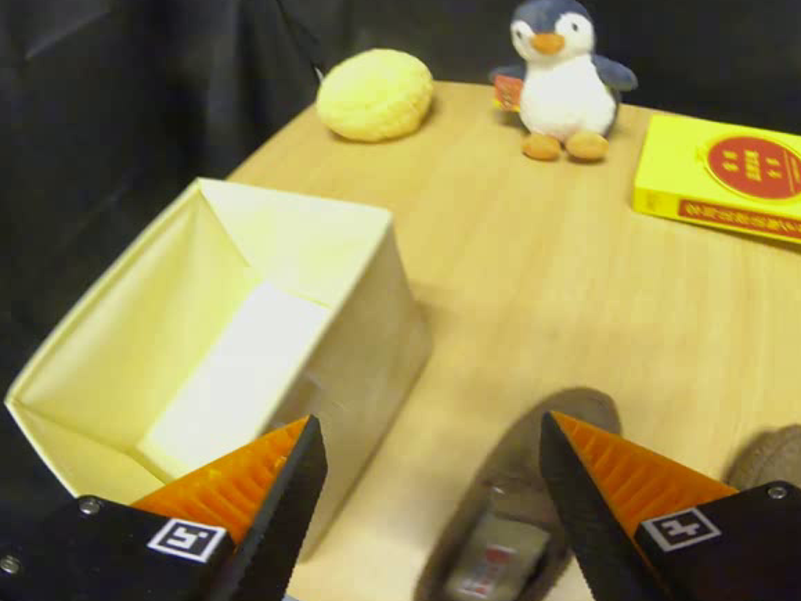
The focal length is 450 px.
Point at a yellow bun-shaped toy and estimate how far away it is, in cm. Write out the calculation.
Pixel: (375, 93)
Opposite edges: (317, 96), (432, 96)
Span in the image = 432 − 317 = 115 px
Actual span ≈ 15.8 cm
Depth = focal length × actual span ÷ span in the image = 450 × 15.8 ÷ 115 = 61.8 cm
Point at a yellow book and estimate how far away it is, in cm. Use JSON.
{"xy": [744, 179], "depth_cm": 39.4}
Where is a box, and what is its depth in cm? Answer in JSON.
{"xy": [246, 328], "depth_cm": 40.6}
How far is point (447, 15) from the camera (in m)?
0.766
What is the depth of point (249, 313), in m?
0.416
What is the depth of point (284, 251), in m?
0.357
